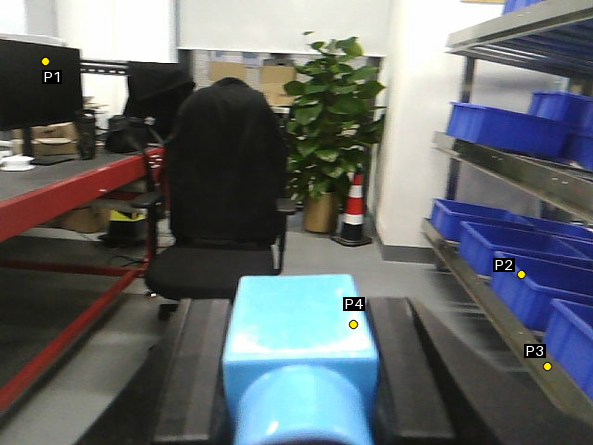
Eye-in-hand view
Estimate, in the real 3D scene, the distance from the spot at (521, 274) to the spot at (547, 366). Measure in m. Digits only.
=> 0.34
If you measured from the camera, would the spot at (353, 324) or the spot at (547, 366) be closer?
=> spot at (353, 324)
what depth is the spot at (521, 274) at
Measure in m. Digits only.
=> 1.59
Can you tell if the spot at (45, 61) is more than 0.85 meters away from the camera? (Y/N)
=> Y
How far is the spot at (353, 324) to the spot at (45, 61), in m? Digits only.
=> 2.14
